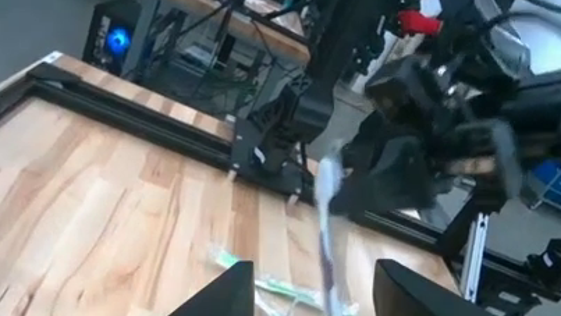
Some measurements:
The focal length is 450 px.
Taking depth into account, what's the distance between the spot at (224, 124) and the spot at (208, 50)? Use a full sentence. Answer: The distance from the spot at (224, 124) to the spot at (208, 50) is 259.0 cm.
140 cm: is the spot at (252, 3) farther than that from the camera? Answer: Yes.
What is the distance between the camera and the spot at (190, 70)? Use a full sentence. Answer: The camera's distance to the spot at (190, 70) comes out to 291.7 cm.
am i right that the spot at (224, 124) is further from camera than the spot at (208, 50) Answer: No.
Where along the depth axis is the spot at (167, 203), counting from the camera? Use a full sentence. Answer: The camera's distance to the spot at (167, 203) comes out to 57.6 cm.
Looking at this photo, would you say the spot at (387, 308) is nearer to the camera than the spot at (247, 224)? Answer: Yes.
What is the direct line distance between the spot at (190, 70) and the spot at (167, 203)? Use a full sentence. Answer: distance from the spot at (190, 70) to the spot at (167, 203) is roughly 245.8 cm
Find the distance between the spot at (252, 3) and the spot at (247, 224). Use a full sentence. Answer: The spot at (252, 3) and the spot at (247, 224) are 161.5 cm apart.
